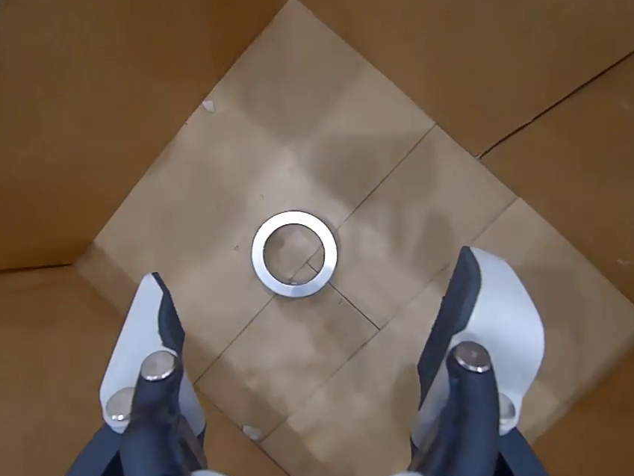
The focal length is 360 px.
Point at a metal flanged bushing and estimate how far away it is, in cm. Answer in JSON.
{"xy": [287, 219], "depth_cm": 21.4}
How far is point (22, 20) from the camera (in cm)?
10.9
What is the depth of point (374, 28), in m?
0.166
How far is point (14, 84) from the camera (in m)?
0.124
